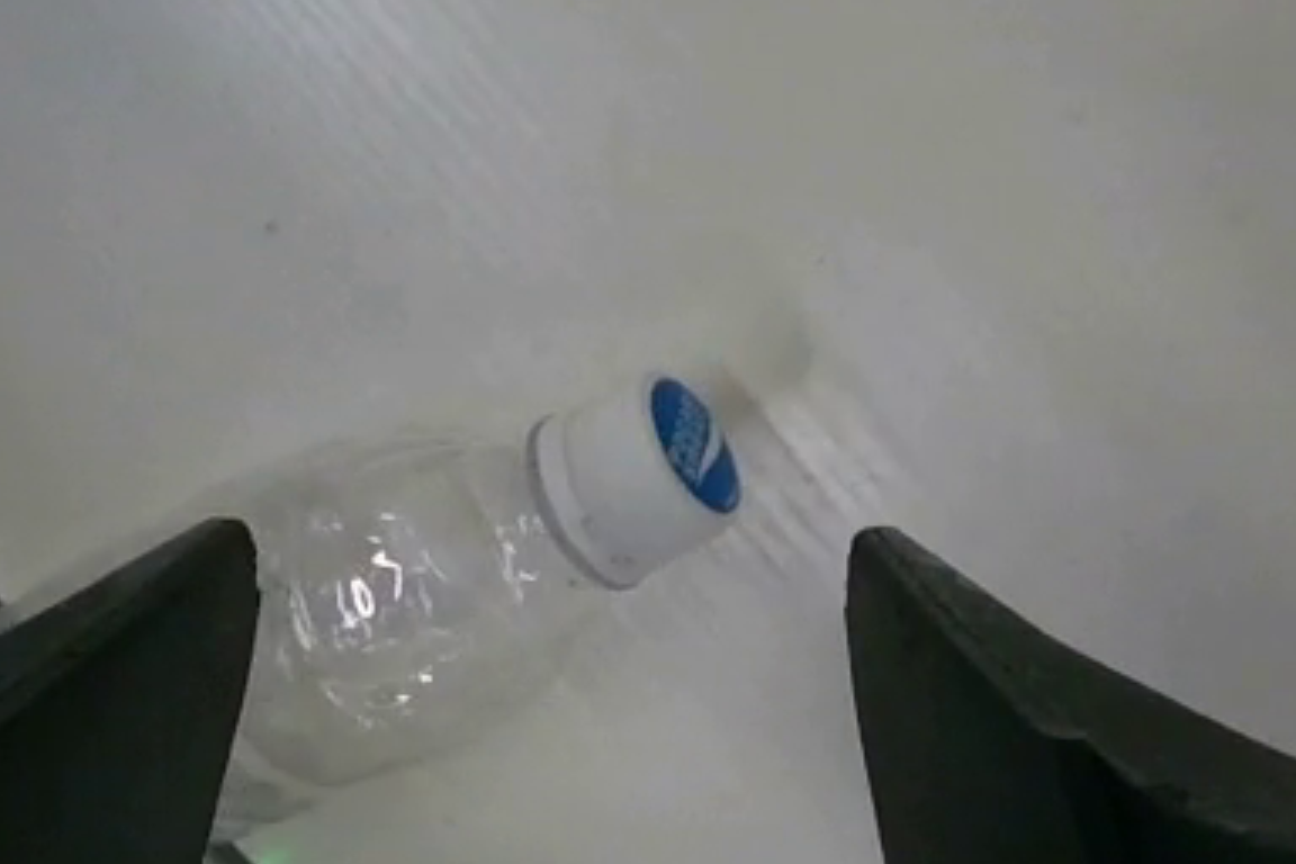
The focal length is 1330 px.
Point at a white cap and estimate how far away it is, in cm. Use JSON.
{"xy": [629, 474], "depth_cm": 20.8}
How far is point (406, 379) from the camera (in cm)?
26.8
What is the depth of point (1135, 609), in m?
0.233
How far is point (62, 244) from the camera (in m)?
0.286
